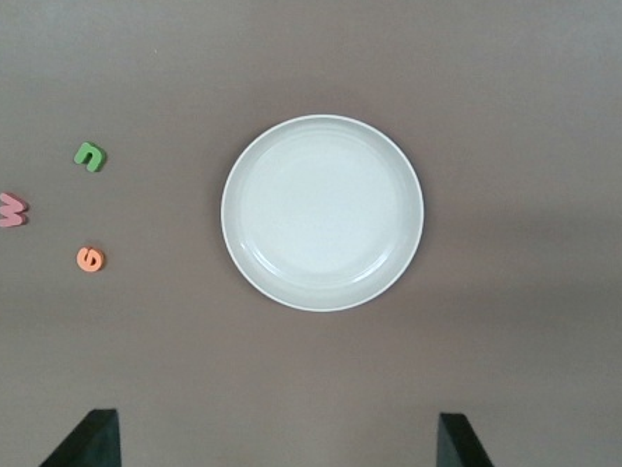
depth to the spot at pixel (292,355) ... 598 millimeters
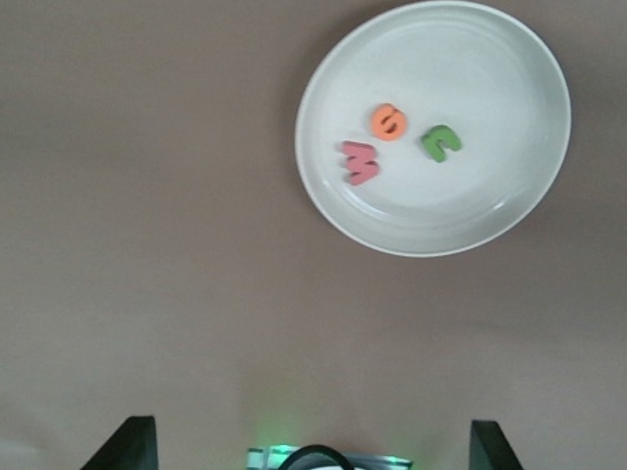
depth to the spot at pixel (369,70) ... 376 millimeters
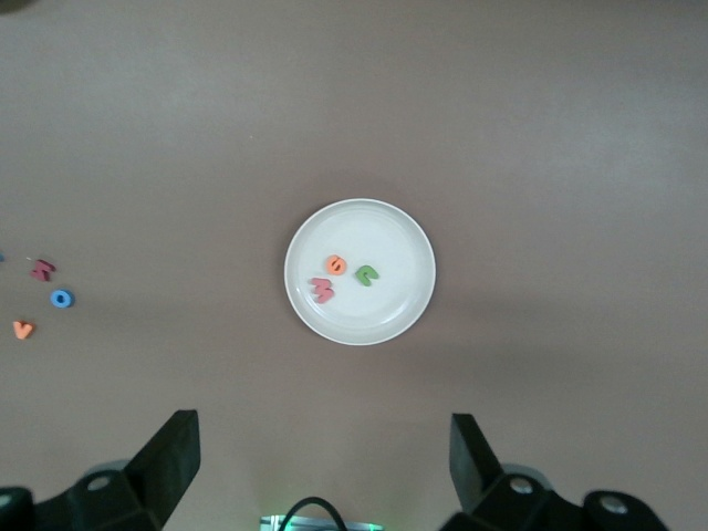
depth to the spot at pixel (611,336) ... 617 millimeters
